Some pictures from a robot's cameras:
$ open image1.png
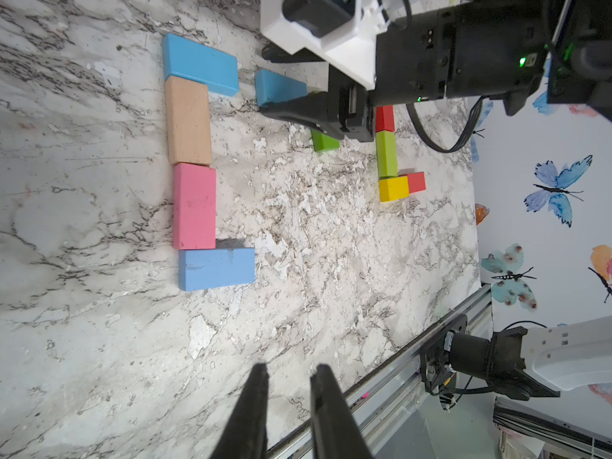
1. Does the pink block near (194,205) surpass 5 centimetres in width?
No
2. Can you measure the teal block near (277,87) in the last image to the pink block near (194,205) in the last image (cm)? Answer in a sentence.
The 3D distance between the teal block near (277,87) in the last image and the pink block near (194,205) in the last image comes to 14.0 centimetres.
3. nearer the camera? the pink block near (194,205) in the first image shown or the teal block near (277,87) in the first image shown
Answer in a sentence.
Between the teal block near (277,87) in the first image shown and the pink block near (194,205) in the first image shown, the nearer to the camera turns out to be the pink block.
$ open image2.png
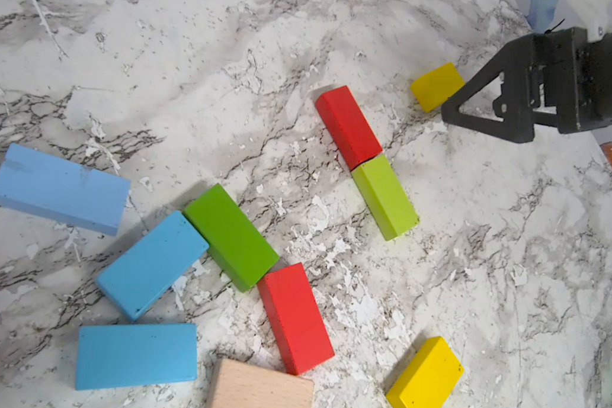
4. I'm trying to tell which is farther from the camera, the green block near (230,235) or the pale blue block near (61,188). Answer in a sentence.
Of the green block near (230,235) and the pale blue block near (61,188), the one with the larger depth is the green block.
